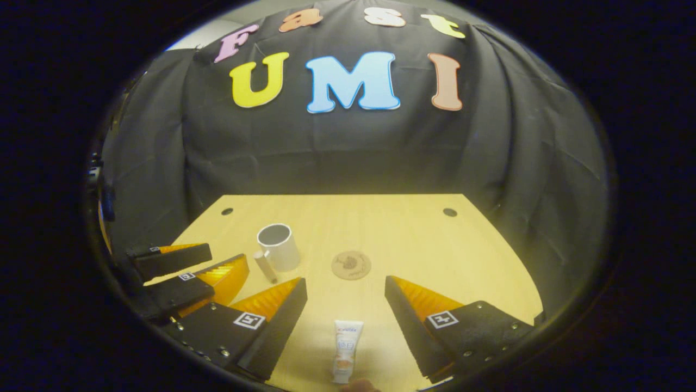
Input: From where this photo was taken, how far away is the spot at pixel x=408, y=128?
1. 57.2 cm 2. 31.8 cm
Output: 1
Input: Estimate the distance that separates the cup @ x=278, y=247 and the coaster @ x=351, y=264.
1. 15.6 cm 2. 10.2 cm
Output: 1
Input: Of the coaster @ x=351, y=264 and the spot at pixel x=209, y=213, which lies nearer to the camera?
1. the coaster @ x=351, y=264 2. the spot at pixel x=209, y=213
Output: 1
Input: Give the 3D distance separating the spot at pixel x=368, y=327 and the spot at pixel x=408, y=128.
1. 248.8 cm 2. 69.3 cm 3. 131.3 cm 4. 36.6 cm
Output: 2
